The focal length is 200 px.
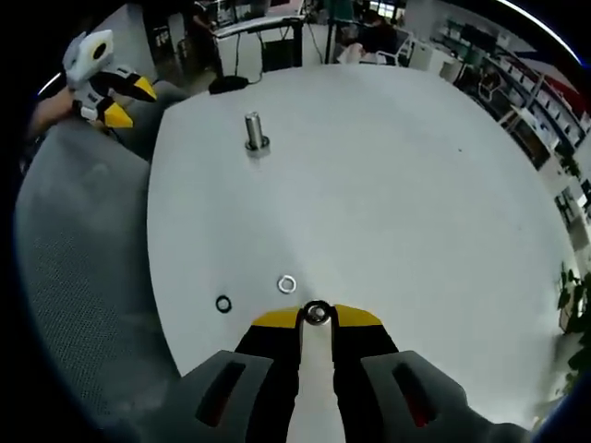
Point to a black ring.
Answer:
[223, 304]

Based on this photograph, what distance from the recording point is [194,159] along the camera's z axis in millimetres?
276

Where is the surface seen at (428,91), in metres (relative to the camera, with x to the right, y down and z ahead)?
(0.411, -0.440, 0.463)

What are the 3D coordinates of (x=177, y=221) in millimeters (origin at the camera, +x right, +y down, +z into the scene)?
(-178, 1, 223)

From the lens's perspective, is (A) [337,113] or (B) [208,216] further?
(A) [337,113]

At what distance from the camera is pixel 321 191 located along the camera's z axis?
24.7 cm

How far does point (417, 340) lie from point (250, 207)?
0.834 ft

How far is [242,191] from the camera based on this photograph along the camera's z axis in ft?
0.803

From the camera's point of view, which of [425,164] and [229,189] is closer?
[229,189]

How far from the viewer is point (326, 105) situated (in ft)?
1.144

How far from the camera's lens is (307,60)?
1580 millimetres

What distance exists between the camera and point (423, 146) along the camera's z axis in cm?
30.4

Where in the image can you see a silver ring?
(287, 283)

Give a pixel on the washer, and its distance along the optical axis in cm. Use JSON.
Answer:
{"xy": [317, 313], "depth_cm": 12.0}

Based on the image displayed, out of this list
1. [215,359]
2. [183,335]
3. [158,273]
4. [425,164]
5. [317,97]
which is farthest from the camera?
[317,97]

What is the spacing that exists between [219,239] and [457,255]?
0.310 metres

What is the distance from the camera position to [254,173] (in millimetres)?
259

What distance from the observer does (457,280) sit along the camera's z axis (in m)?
0.191

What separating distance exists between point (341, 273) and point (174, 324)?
202mm

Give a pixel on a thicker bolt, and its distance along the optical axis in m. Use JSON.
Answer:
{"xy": [254, 131], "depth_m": 0.236}

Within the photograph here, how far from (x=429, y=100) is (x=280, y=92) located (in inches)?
17.36

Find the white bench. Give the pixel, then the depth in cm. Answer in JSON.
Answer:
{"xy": [388, 185], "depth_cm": 25.5}
